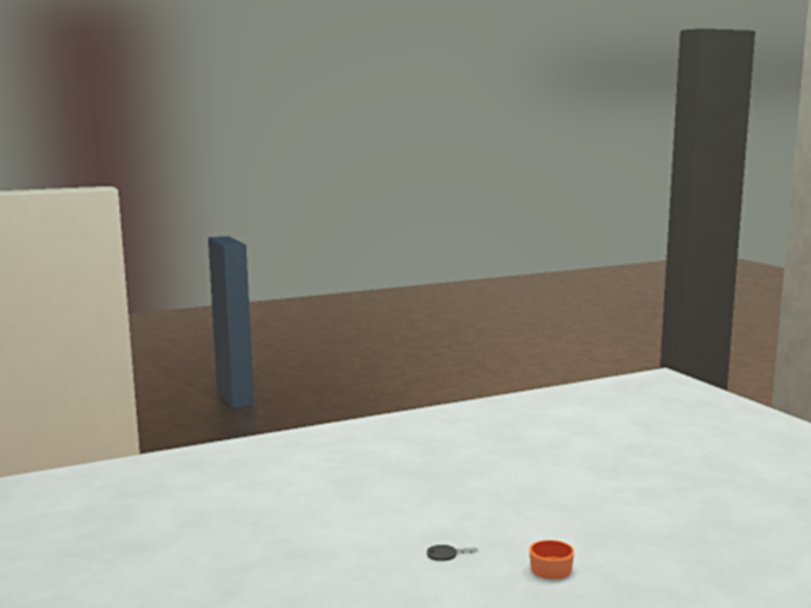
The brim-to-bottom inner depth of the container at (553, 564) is 0.6 inches.
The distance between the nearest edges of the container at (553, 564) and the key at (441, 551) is 2.0 inches.
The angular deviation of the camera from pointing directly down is 77 degrees.
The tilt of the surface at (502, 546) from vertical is 90 degrees.
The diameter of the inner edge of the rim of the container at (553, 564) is 1.4 inches.
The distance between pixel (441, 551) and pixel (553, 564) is 4.1 inches.
